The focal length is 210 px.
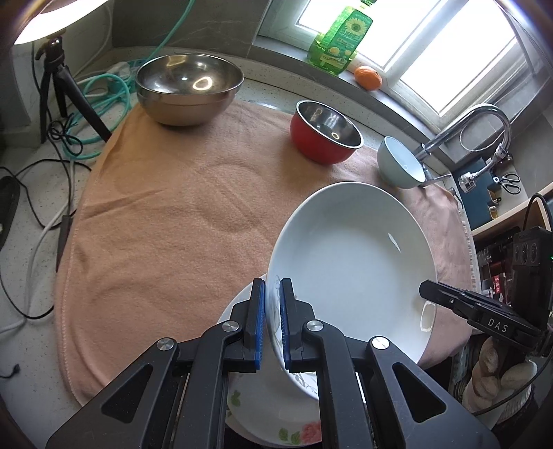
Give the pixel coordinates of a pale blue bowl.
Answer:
(401, 162)

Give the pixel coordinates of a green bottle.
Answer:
(340, 36)

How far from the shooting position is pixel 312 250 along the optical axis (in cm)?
15.4

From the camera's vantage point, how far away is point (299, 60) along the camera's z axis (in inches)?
14.17

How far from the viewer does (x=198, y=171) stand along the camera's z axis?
0.743 feet

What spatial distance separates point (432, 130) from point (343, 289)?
0.80 m

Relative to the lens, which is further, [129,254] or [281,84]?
[281,84]

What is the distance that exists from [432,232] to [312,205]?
39.2 centimetres

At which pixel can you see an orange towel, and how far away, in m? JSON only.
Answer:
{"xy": [166, 221], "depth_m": 0.196}

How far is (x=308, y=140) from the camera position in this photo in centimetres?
25.7

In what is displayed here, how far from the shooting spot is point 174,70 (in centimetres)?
21.4

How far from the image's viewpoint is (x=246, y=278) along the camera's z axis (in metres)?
0.20

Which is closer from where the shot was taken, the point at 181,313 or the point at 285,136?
the point at 181,313

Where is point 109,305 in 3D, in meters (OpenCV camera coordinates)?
(-0.152, 0.071, 0.145)

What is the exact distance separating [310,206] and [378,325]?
12.7 centimetres

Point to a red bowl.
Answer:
(325, 131)

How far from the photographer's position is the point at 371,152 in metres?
0.38

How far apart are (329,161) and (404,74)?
0.52 metres

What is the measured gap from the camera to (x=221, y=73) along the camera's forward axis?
237 mm

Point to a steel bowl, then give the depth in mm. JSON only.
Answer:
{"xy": [188, 88], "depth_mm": 229}

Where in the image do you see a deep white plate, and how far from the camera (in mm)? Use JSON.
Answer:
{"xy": [349, 255], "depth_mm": 166}

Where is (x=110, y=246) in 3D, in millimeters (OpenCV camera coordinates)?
(-161, 17, 165)

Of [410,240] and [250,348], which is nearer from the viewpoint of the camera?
[250,348]
